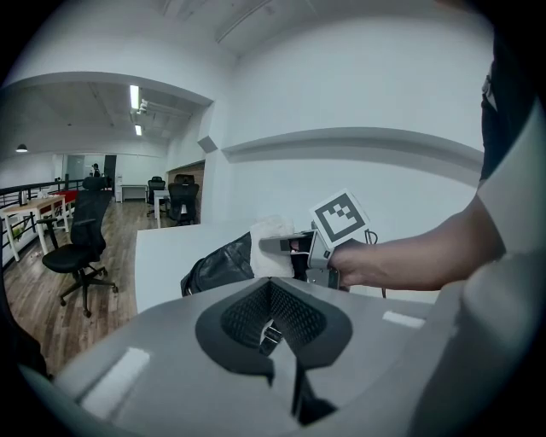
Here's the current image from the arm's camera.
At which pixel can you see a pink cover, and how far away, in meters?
Not in the image
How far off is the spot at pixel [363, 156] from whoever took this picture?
Roughly 0.685 m
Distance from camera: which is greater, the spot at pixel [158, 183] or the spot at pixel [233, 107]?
The spot at pixel [158, 183]
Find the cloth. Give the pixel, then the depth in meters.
[270, 265], 0.243 m
